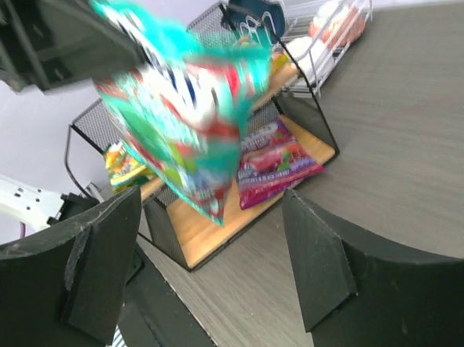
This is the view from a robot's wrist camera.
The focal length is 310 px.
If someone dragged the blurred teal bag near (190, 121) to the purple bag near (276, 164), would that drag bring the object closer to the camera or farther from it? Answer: farther
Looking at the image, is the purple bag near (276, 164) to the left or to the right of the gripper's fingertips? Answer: right
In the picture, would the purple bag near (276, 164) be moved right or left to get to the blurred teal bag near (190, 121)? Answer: left
